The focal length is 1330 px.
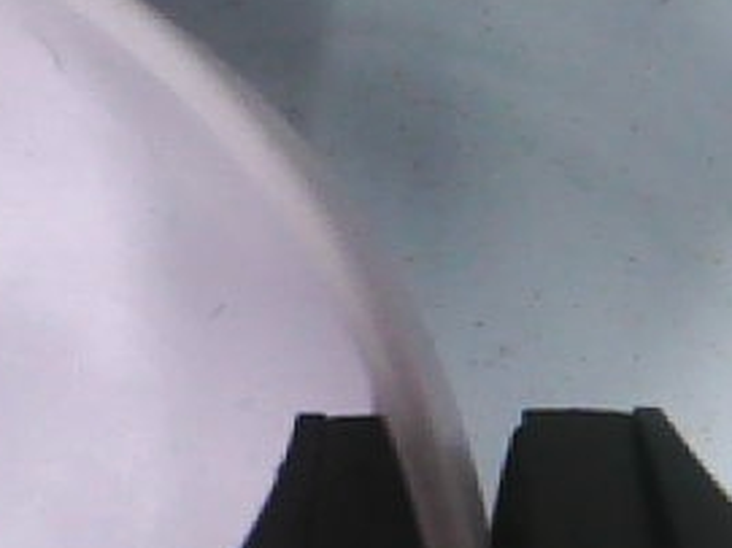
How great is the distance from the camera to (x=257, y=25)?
0.174 meters

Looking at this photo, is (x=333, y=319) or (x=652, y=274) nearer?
(x=333, y=319)

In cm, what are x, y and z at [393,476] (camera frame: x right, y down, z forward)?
(0.2, 1.5, 10.2)

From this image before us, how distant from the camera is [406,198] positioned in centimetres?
17.1

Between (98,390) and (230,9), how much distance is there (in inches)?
2.05

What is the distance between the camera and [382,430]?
10.7 cm

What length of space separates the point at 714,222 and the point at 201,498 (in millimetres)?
67

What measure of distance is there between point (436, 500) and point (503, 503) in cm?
1.1

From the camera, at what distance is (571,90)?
0.161 metres

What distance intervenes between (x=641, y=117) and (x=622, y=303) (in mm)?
23

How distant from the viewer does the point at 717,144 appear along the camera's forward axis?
0.155 m

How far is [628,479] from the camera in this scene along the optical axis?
104 mm

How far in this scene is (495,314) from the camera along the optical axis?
6.52 inches

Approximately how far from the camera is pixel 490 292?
6.54 inches

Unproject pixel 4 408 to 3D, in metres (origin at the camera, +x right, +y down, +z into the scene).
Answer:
(-0.042, 0.015, 0.162)

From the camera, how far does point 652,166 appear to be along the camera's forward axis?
15.9 cm

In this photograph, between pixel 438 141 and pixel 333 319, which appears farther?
pixel 438 141

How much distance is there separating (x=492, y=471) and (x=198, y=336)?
3.8cm

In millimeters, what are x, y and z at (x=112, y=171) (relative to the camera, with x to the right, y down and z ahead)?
(-26, -11, 141)
